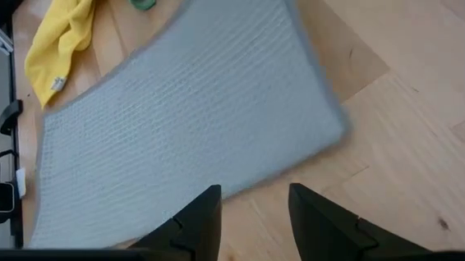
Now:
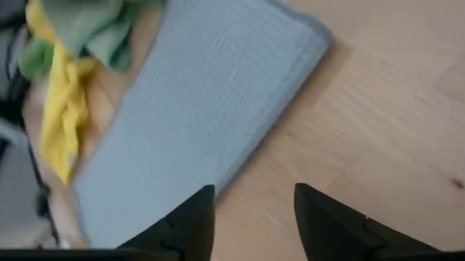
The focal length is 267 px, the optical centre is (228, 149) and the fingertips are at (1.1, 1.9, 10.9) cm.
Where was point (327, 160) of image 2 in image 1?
[329, 166]
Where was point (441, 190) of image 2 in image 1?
[428, 225]
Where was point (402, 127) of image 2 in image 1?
[410, 156]
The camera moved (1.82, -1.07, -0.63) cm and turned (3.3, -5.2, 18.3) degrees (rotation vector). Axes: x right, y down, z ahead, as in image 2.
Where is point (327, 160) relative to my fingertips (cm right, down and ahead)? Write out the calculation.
In image 1: (329, 166)
Lens distortion: small
Corrected for the turn = (329, 166) rotated by (-3.3, 5.2, -18.3) degrees = (360, 144)
Disparity in x = 360 − 327 = 33 px
Pixels from centre = 360 − 228 = 132 px
Depth = (focal length × move right − pixels from centre × move ahead) / disparity = (267 × 1.82 − 132 × (-0.63)) / 33 = (485.94 − (-83.16)) / 33 = 569.1 / 33 = 17.2 cm
Right of the camera = (x − centre x) × depth / focal length = (327 − 228) × 17.2 / 267 = 6.4 cm
Down from the camera = (y − centre y) × depth / focal length = (160 − 149) × 17.2 / 267 = 0.7 cm
Offset = (right, down, depth) − fingertips = (6.4, 0.7, 17.2) − (1.1, 1.9, 10.9) = (5.3, -1.2, 6.3) cm
Is that point where the fingertips would close? no
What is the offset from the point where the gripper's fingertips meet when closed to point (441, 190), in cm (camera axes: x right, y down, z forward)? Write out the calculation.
In image 1: (428, 225)
Lens distortion: small
Corrected for the turn = (428, 225) rotated by (-3.3, 5.2, -18.3) degrees = (489, 171)
Disparity in x = 489 − 441 = 48 px
Pixels from centre = 489 − 228 = 261 px
Depth = (focal length × move right − pixels from centre × move ahead) / disparity = (267 × 1.82 − 261 × (-0.63)) / 48 = (485.94 − (-164.43)) / 48 = 650.37 / 48 = 13.5 cm
Right of the camera = (x − centre x) × depth / focal length = (441 − 228) × 13.5 / 267 = 10.8 cm
Down from the camera = (y − centre y) × depth / focal length = (190 − 149) × 13.5 / 267 = 2.1 cm
Offset = (right, down, depth) − fingertips = (10.8, 2.1, 13.5) − (1.1, 1.9, 10.9) = (9.7, 0.2, 2.6) cm
Is that point where the fingertips would close? no
